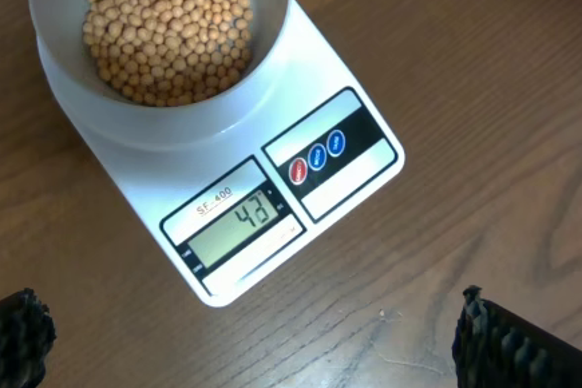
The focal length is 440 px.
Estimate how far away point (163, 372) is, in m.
0.252
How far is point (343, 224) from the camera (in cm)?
27.3
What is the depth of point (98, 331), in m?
0.253
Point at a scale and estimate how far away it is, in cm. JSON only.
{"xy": [236, 196], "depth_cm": 25.0}
